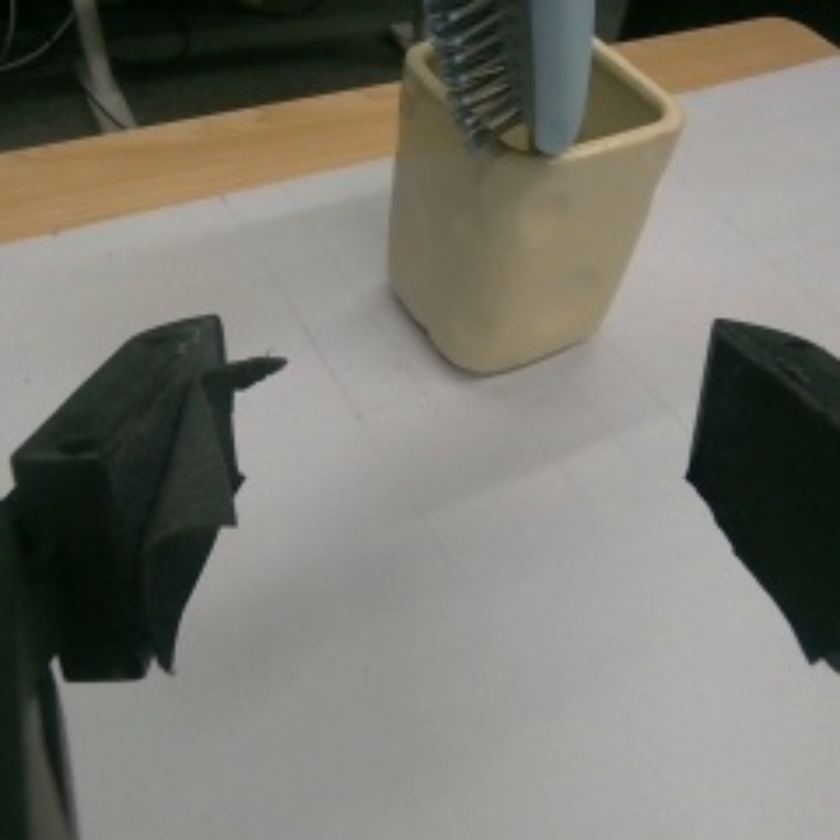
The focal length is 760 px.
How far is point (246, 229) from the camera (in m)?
0.362
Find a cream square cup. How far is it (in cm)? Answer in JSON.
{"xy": [516, 222], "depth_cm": 25.0}
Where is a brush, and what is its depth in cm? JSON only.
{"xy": [512, 43], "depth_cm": 19.3}
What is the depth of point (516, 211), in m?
0.247
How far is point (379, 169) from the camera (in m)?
0.402
